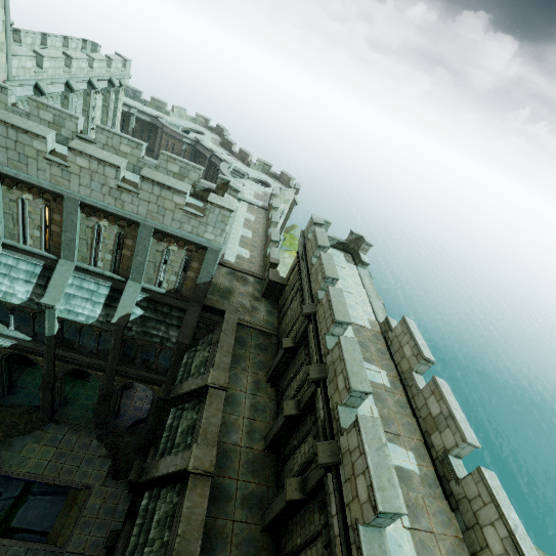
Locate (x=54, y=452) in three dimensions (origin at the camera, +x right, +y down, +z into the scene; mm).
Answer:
(-13108, 10265, 18857)

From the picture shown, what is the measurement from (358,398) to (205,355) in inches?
370

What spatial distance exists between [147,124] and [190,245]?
39.3 meters

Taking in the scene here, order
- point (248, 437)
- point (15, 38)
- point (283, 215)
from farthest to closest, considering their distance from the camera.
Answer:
point (283, 215), point (15, 38), point (248, 437)

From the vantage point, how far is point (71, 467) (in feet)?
61.0

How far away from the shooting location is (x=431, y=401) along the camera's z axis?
1045 cm

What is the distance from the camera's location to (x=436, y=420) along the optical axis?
393 inches

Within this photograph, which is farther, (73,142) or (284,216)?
(284,216)

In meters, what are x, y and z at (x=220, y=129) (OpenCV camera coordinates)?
(-8.78, -22.65, 51.97)

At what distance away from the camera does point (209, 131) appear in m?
52.5

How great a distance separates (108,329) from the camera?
1679 centimetres

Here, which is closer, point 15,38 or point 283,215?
point 15,38

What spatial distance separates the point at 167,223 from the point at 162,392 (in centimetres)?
755

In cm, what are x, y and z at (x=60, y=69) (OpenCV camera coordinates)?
(-1399, -1339, 2219)

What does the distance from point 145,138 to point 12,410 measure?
131 ft

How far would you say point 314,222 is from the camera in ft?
62.7

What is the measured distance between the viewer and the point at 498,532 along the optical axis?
7.16 m

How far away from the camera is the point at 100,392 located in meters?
19.8

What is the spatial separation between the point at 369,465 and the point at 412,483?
107 inches

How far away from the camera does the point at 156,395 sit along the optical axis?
19910 mm

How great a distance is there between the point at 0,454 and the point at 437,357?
71.1 m

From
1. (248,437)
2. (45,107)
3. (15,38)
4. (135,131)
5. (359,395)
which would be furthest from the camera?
(135,131)
